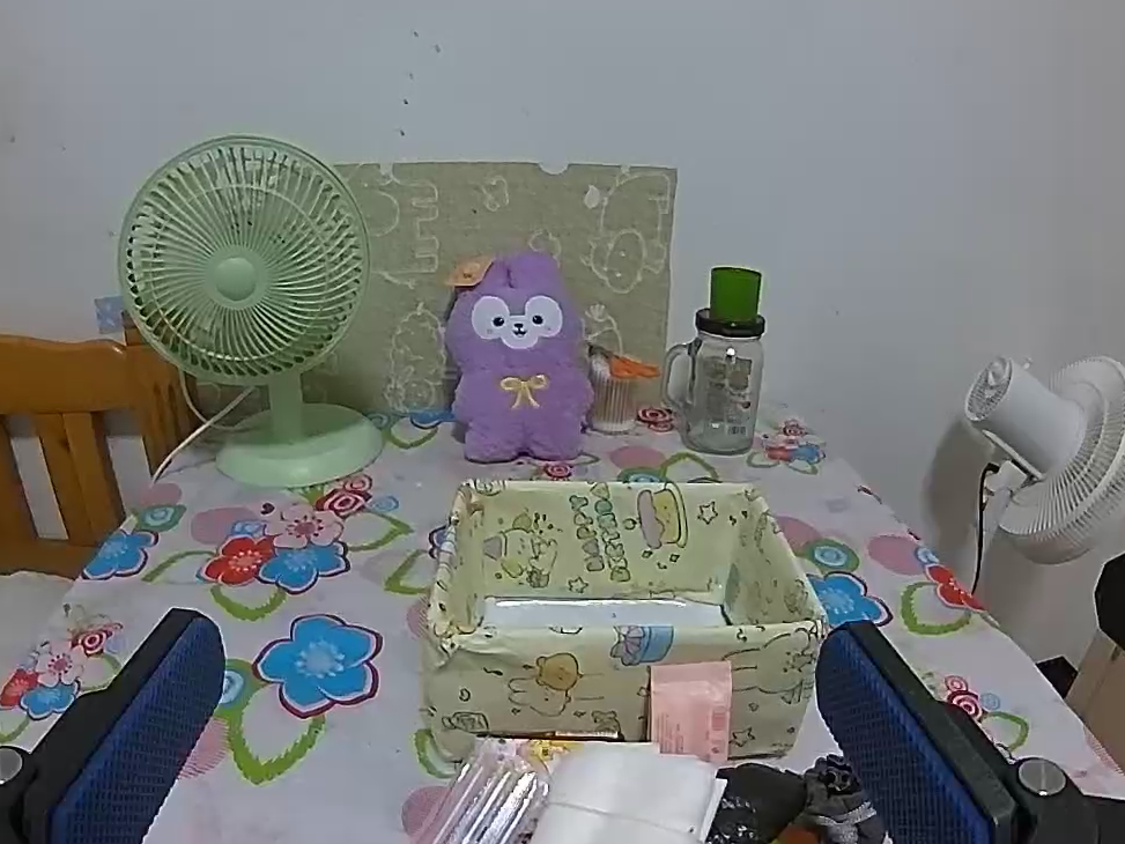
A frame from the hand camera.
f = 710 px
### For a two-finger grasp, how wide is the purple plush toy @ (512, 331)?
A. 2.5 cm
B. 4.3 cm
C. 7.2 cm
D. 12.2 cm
D. 12.2 cm

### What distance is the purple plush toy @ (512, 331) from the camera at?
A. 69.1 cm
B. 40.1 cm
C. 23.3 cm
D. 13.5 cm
A. 69.1 cm

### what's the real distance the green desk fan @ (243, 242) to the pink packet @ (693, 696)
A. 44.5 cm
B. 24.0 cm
A. 44.5 cm

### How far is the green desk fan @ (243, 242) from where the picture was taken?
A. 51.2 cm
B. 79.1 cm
A. 51.2 cm

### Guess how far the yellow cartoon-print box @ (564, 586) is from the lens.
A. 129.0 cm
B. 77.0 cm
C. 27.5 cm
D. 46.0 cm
D. 46.0 cm

